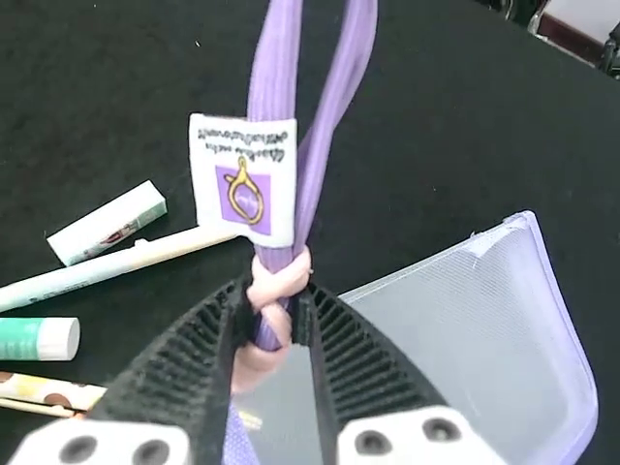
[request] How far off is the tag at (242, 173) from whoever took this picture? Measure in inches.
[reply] Around 4.0 inches
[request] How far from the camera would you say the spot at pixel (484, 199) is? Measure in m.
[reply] Around 0.296 meters
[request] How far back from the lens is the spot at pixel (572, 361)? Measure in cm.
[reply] Around 25.9 centimeters
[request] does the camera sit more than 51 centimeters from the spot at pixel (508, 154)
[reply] No
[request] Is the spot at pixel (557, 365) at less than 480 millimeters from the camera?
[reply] Yes
